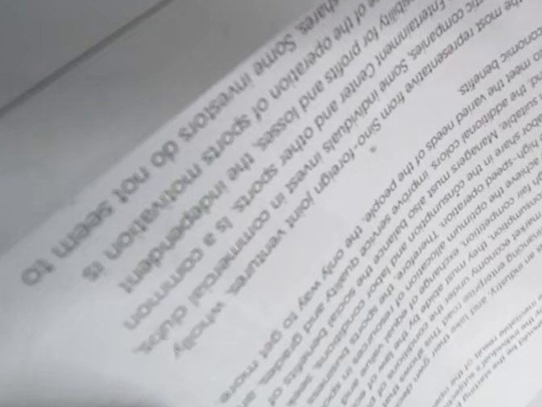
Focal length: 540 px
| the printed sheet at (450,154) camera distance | 12.8 cm |
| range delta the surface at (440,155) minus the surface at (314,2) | 3.2 cm |
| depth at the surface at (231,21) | 8.6 cm |
